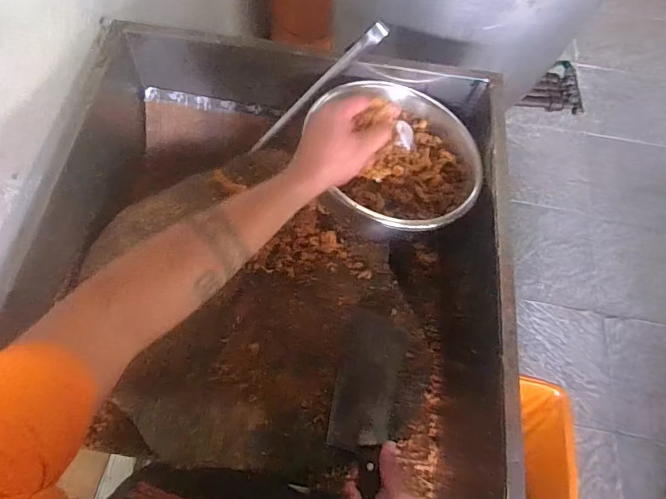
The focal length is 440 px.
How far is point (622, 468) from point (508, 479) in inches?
57.13

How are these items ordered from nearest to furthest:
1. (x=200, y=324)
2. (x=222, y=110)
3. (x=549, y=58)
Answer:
(x=200, y=324) < (x=222, y=110) < (x=549, y=58)

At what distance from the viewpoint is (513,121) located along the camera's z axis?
7.001 feet

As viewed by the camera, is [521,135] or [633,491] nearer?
[633,491]

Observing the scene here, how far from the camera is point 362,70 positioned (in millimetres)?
722

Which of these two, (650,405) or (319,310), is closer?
(319,310)

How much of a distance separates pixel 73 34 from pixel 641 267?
84.81 inches

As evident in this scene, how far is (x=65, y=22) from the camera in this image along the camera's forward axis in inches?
22.97

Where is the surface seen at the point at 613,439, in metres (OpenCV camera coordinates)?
(0.957, 0.653, 1.659)

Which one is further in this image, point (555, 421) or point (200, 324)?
point (555, 421)

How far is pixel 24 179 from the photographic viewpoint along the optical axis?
0.565m

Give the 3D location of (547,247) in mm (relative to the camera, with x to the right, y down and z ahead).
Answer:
(851, -13, 1881)

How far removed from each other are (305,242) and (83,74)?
436 mm

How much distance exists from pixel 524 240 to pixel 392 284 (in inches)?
53.54

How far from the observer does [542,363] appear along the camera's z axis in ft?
5.748

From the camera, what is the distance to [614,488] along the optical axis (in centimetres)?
160.3

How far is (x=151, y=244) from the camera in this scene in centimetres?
40.4

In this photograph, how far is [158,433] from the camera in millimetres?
578

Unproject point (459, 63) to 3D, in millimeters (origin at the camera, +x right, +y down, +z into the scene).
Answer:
(234, -352, 851)

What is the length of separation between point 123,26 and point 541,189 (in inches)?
72.61

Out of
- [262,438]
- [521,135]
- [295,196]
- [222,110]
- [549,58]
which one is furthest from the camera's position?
[521,135]

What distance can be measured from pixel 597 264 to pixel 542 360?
479mm

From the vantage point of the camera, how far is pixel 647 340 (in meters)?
1.817
